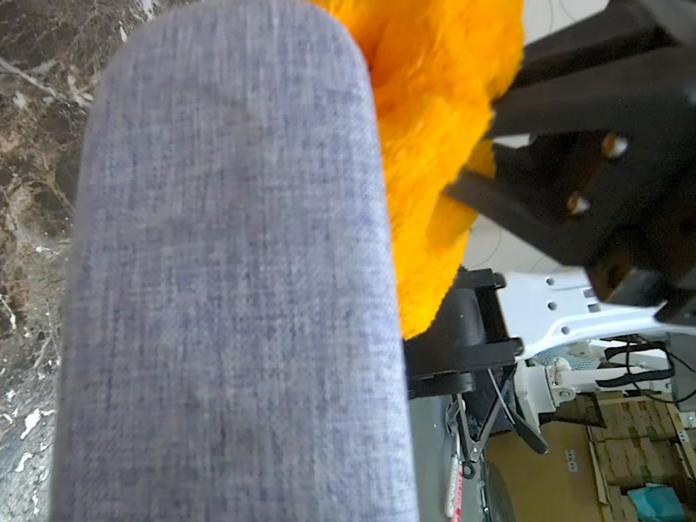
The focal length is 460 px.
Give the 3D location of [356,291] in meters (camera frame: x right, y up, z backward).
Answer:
(0.000, -0.005, -0.076)

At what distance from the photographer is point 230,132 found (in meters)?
0.079

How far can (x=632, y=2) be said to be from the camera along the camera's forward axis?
18.4cm

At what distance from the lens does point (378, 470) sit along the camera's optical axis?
71 mm

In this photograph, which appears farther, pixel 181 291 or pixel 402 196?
pixel 402 196

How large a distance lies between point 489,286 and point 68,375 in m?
0.324

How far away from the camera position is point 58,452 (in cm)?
6.4

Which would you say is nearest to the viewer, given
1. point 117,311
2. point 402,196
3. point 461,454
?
point 117,311

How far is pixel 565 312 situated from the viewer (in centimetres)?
37.2

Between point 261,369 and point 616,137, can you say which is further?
point 616,137

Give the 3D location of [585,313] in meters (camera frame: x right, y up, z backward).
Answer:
(0.155, -0.035, -0.369)

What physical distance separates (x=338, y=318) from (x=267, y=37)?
51 mm

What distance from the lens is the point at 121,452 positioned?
63mm

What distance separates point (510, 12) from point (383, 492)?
0.132m

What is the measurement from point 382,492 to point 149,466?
3.5 cm

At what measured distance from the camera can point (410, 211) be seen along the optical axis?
0.460 feet

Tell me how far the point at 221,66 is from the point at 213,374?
0.053m

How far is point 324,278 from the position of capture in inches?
2.95

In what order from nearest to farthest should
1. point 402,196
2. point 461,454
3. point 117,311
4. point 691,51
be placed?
point 117,311
point 402,196
point 691,51
point 461,454

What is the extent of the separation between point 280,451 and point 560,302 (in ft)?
1.130

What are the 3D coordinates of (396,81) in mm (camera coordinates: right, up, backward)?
(11, 46, -136)

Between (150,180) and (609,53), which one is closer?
(150,180)

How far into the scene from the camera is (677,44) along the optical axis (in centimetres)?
16.4
